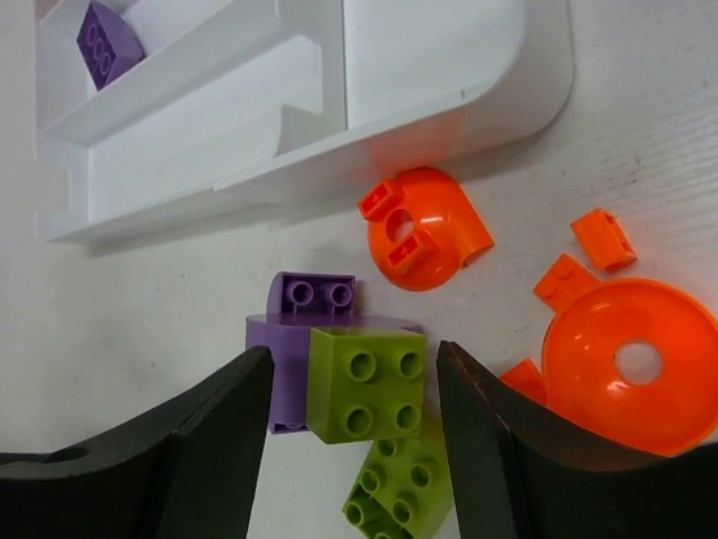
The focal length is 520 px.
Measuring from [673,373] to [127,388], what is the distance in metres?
0.329

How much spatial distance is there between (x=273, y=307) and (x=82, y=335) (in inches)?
10.92

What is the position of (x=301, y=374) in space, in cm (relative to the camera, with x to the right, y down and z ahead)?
(-1.7, 3.2, 15.3)

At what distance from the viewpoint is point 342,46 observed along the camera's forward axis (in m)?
0.223

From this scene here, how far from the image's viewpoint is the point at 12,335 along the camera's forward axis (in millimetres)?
502

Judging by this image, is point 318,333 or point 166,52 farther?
point 166,52

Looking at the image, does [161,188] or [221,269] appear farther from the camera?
[161,188]

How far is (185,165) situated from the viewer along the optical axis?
304 millimetres

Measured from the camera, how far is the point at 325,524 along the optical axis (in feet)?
0.745

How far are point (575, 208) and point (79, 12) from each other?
36.4 cm

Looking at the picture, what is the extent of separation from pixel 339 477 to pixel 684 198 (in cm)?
17.1

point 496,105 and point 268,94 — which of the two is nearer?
point 496,105

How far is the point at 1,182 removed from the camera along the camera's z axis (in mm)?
531

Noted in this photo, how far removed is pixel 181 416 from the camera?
3.60 inches

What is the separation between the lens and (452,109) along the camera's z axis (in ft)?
0.473

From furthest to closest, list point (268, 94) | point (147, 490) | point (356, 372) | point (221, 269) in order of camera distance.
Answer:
1. point (221, 269)
2. point (268, 94)
3. point (356, 372)
4. point (147, 490)

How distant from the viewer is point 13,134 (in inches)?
20.09

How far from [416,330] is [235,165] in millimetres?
139

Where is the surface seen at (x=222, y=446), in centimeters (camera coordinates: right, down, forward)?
(-2.6, 3.4, 9.9)

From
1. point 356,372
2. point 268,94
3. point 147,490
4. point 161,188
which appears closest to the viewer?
point 147,490

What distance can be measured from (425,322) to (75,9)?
337mm

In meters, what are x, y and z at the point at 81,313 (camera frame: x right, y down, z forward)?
(-0.215, 0.034, 0.399)

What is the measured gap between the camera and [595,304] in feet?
0.462
